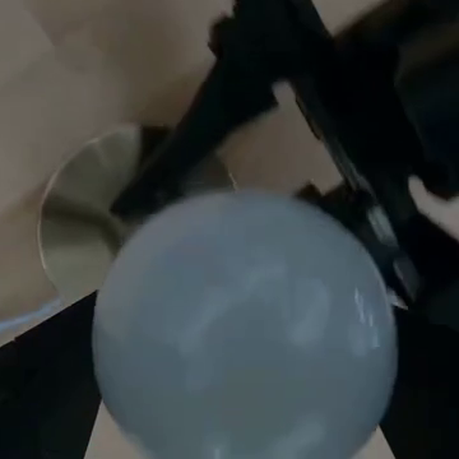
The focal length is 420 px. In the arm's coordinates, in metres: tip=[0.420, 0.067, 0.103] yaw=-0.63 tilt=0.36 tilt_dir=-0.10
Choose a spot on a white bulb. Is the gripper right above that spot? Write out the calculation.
White bulb: pixel (244, 335)
Where the gripper would land: (227, 302)
Gap right in the image ≈ -0.014 m (measured parallel to the ground, though from here the point appears right of the landing spot)
Gap up in the image ≈ 0.009 m (measured parallel to the ground, though from here the point appears below the landing spot)
Image right, in the arm's axes = (cos(yaw), sin(yaw)) = (cos(-0.63), sin(-0.63)) = (0.808, -0.589)
Image up, in the arm's axes = (-sin(yaw), cos(yaw)) = (0.589, 0.808)
Move = gap right × image right + gap up × image up = -0.014 × (0.808, -0.589) + 0.009 × (0.589, 0.808) = (-0.006, 0.016) m
Target = tip + move = (0.420, 0.067) + (-0.006, 0.016) = (0.414, 0.083) m
Length of the move = √((-0.006)² + 0.016²) = 0.017 m
Lined up (within 0.02 m)? 0.017 < 0.02, so yes
